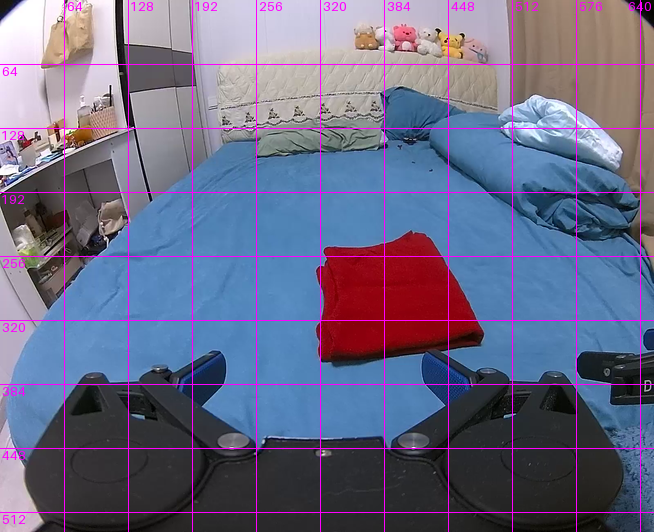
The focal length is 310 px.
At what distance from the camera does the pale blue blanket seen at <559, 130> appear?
around 601 millimeters
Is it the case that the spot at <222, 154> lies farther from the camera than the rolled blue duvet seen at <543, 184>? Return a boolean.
true
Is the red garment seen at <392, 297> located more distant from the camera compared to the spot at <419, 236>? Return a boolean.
false
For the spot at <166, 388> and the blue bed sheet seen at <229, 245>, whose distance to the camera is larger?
the blue bed sheet seen at <229, 245>
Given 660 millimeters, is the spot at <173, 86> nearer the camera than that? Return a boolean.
false
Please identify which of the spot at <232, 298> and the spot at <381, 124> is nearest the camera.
the spot at <232, 298>
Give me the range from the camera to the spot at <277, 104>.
around 1624 millimeters
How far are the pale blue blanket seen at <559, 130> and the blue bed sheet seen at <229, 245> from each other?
around 969 millimeters
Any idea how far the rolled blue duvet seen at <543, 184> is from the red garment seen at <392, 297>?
around 580 millimeters
